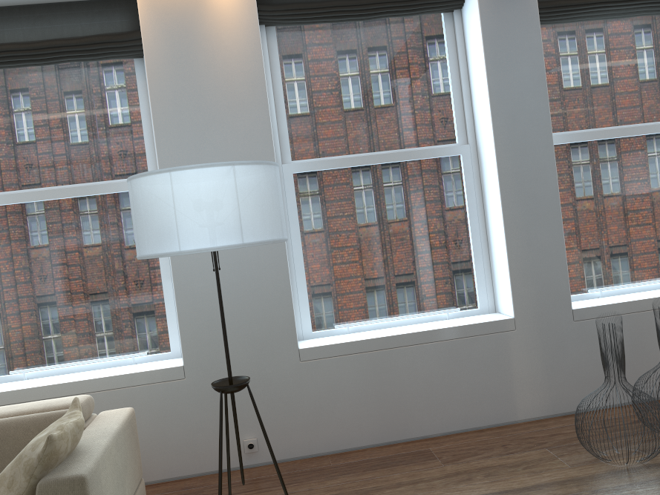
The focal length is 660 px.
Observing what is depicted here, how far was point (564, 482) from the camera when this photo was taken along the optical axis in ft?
10.7

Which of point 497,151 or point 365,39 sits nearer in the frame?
point 497,151

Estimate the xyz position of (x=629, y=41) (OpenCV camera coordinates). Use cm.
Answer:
(214, -147, 464)

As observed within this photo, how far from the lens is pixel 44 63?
13.6ft

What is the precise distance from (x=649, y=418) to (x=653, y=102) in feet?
7.62

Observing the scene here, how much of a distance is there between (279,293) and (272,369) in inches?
18.3

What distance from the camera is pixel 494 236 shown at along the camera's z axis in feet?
14.4

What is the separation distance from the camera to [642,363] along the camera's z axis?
431 cm

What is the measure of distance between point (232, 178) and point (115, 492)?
57.2 inches

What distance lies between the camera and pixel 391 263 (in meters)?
4.45

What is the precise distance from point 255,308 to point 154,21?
5.97 feet

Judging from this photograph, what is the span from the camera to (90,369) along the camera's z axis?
4251 millimetres

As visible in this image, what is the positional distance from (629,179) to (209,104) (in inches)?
116

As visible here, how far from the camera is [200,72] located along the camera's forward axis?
13.0ft

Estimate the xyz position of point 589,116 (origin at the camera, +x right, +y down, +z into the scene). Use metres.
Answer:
(1.85, -0.93, 4.62)

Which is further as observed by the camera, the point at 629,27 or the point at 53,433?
the point at 629,27

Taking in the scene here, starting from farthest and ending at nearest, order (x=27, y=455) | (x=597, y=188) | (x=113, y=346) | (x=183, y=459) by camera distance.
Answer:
1. (x=597, y=188)
2. (x=113, y=346)
3. (x=183, y=459)
4. (x=27, y=455)

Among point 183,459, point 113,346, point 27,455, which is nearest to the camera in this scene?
point 27,455

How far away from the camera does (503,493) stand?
3229 mm

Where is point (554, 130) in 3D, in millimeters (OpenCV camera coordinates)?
(1582, -827, 4596)

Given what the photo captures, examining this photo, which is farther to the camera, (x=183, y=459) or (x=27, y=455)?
(x=183, y=459)

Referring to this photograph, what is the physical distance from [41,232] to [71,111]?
0.79 m

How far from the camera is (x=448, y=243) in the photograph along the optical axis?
14.7 feet
